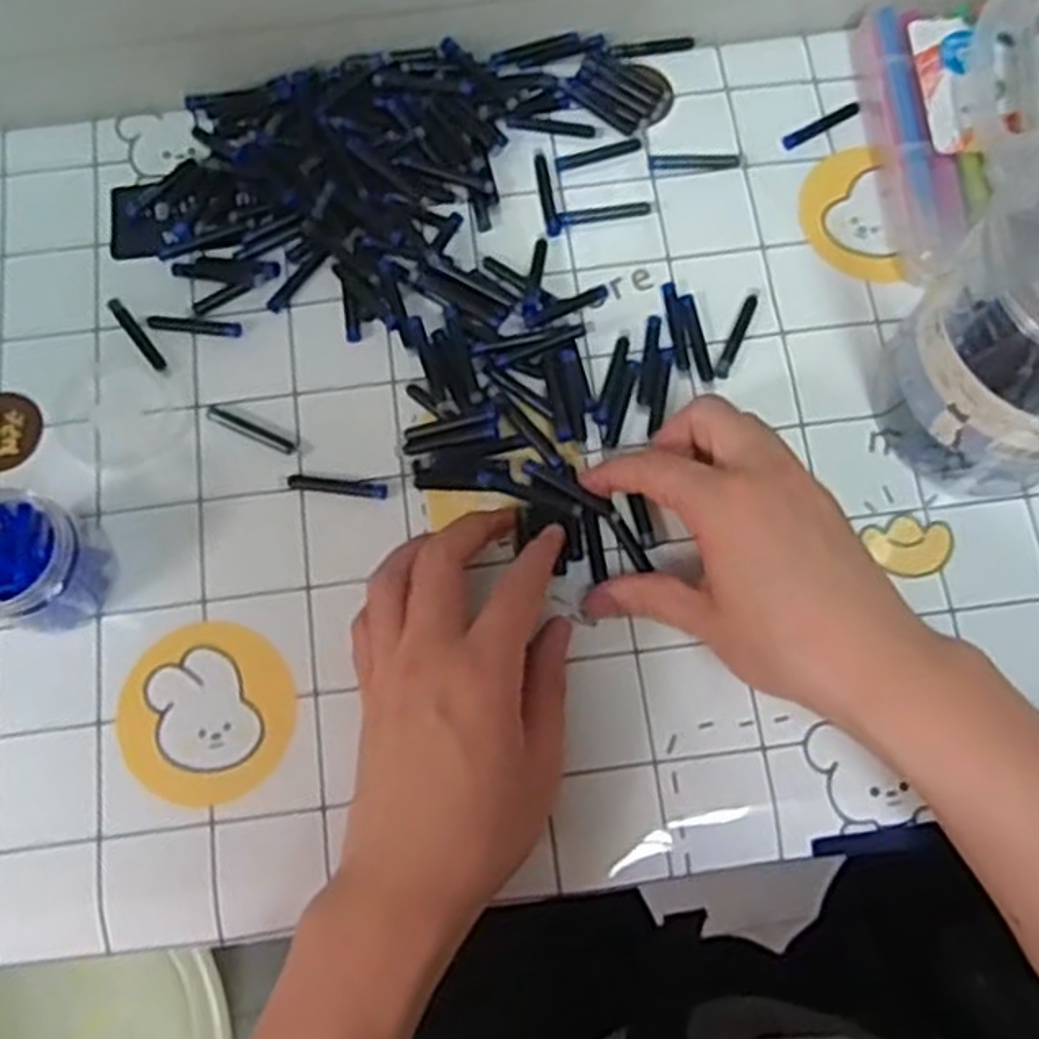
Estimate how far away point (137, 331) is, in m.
0.512
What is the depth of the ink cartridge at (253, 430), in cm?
49.0
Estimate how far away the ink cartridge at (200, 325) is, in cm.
51.1
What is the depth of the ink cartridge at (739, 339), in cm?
51.3
